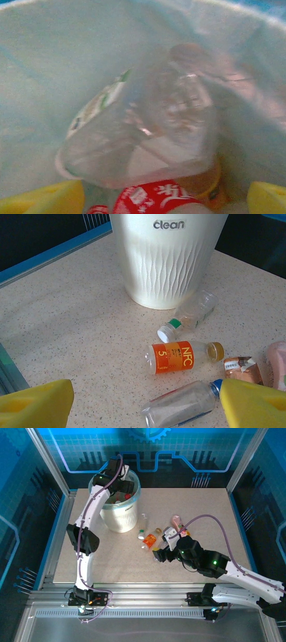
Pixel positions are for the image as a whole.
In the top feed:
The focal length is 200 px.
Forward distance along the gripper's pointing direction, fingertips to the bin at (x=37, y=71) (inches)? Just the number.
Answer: 1.8
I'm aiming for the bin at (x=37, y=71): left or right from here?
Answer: left
